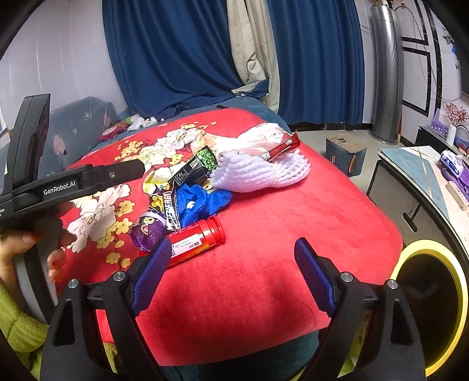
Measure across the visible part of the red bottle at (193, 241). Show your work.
Real span: about 3.1 cm
Edge pixels: (187, 227), (199, 254)
Apparent span = sqrt((199 - 187)^2 + (254 - 227)^2) = 30 px
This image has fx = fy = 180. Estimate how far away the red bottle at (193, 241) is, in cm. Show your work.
Depth = focal length * real span / apparent span = 180 * 3.1 / 30 = 18.6 cm
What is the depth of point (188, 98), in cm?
143.0
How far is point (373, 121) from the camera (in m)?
1.748
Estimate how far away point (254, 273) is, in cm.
16.2
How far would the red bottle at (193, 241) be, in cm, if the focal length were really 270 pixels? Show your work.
Depth = focal length * real span / apparent span = 270 * 3.1 / 30 = 27.9 cm
